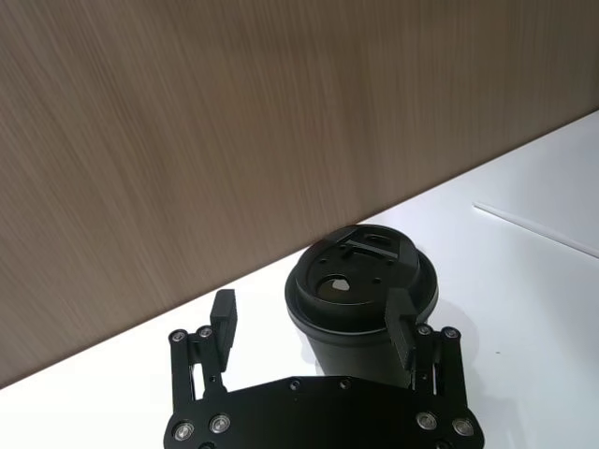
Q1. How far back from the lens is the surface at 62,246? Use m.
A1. 0.314 metres, roughly.

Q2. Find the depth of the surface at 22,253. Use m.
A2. It's 0.303 metres away.

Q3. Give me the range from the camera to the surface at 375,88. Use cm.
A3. Around 39.2 centimetres.

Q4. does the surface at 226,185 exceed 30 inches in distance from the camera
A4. No.

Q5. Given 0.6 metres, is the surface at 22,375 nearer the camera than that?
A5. Yes.

